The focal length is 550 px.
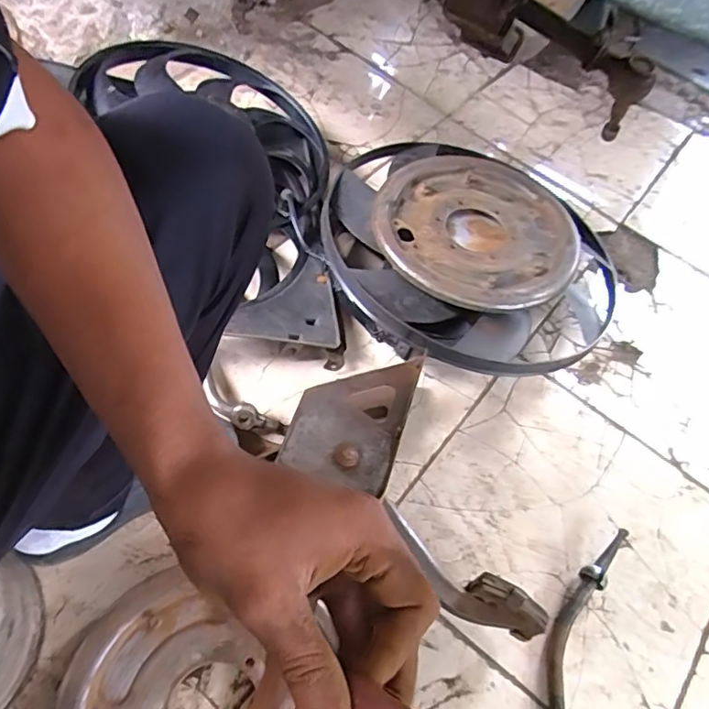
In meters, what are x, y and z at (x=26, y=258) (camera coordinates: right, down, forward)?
(-0.159, -0.045, 0.266)

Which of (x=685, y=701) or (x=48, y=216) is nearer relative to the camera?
(x=48, y=216)

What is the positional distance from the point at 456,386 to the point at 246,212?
51.2 centimetres

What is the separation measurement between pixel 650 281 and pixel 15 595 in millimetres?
996

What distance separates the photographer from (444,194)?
84.7 centimetres

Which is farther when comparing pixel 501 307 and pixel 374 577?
pixel 501 307

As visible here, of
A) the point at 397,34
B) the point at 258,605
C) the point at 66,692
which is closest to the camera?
the point at 258,605

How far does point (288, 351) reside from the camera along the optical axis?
2.544 ft

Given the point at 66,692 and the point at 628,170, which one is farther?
the point at 628,170

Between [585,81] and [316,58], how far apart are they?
532 millimetres

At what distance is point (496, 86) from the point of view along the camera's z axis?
3.768 feet

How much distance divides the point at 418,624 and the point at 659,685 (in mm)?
593

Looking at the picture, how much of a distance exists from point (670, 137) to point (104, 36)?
41.49 inches

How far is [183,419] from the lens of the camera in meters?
0.24

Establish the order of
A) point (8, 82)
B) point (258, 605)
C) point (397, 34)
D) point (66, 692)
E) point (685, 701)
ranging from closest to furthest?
1. point (258, 605)
2. point (8, 82)
3. point (66, 692)
4. point (685, 701)
5. point (397, 34)

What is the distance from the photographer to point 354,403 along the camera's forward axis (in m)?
0.74

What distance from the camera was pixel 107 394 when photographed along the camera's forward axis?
254 millimetres

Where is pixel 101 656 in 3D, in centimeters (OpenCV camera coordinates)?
(-25.8, 30.8, 52.3)

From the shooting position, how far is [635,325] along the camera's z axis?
894mm

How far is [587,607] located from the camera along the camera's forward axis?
0.66m

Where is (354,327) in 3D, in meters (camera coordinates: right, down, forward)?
(-0.002, -0.036, 0.816)

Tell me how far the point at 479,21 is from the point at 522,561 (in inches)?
24.25

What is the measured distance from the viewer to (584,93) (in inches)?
46.57
